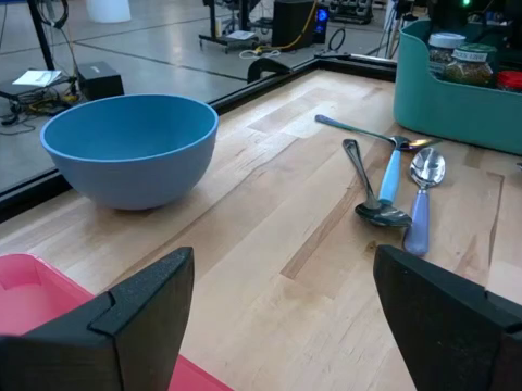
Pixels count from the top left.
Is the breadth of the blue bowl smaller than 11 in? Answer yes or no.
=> Yes.
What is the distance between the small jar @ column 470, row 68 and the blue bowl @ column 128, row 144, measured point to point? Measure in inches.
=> 16.0
